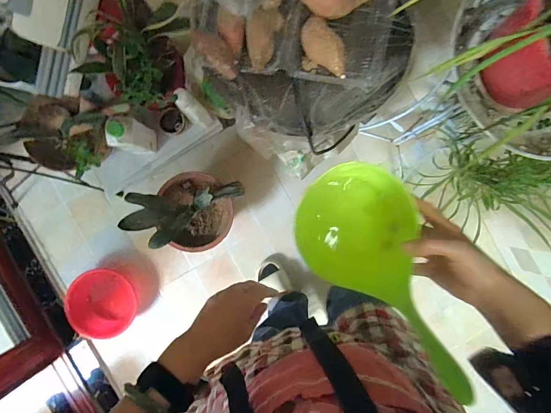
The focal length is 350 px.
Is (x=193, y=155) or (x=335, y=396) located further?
(x=193, y=155)

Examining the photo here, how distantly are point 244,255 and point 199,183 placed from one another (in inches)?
14.71

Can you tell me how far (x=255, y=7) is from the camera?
0.645 meters

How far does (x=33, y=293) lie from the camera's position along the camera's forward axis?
1.331 metres

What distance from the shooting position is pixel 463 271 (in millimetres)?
383

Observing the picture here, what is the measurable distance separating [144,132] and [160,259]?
1.733 ft

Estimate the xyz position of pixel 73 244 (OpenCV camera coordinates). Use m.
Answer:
(-0.796, 0.150, 1.366)

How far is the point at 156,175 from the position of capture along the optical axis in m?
1.307

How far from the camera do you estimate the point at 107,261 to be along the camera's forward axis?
53.72 inches

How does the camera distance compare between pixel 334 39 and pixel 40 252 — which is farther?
pixel 40 252

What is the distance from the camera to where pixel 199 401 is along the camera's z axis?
0.640 meters

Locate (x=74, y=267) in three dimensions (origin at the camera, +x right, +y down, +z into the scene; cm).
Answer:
(-79.1, 24.2, 136.4)

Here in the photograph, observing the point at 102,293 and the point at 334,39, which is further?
the point at 102,293

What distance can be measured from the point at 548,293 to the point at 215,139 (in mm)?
1342

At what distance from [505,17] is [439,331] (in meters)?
0.528

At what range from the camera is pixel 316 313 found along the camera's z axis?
130.6cm

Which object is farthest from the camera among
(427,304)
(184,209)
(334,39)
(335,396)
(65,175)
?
(65,175)

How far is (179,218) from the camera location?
1040 mm

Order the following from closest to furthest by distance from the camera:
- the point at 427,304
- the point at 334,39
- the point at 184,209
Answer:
the point at 427,304
the point at 334,39
the point at 184,209

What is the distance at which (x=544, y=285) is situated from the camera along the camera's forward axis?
1249 millimetres

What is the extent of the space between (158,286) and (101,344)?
27.6cm

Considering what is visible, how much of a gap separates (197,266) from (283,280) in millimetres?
339

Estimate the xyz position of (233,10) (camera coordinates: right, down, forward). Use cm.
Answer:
(-7.6, -35.8, 63.3)
